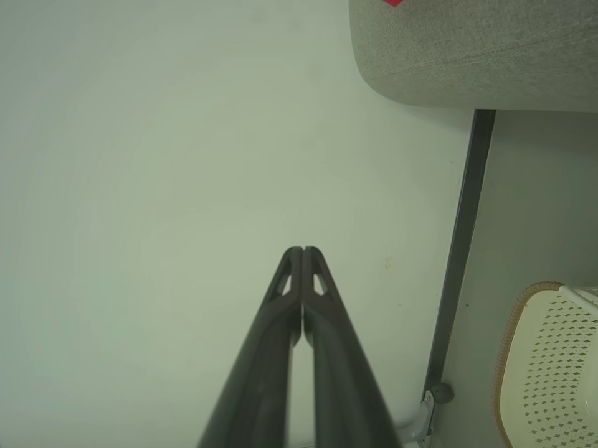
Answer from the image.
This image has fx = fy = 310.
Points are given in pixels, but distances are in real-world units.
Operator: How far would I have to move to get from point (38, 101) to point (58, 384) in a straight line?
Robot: around 628 mm
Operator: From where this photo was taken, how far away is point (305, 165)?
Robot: around 606 mm
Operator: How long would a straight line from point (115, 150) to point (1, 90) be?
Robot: around 177 mm
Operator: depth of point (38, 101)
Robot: around 505 mm
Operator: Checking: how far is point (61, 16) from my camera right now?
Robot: around 469 mm
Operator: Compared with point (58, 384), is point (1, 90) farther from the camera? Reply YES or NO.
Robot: NO
